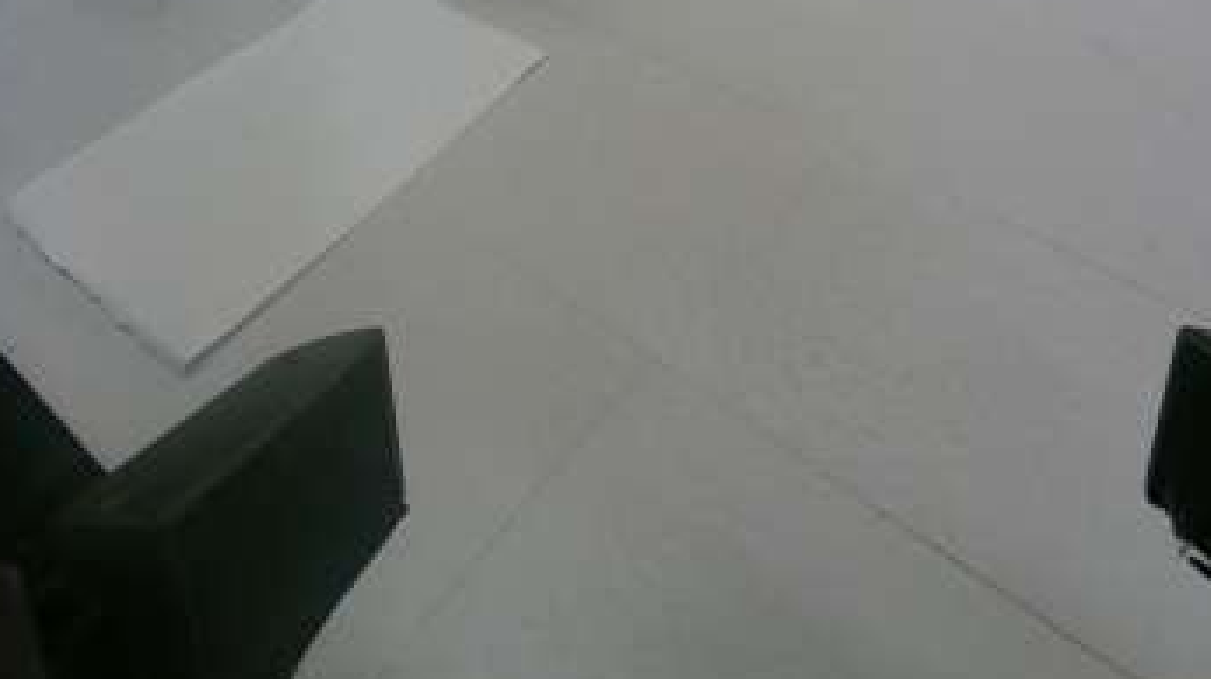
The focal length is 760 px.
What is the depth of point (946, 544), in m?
0.171
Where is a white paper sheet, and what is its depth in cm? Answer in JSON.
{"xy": [187, 215], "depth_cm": 23.9}
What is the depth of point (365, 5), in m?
0.289
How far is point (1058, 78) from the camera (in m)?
0.244
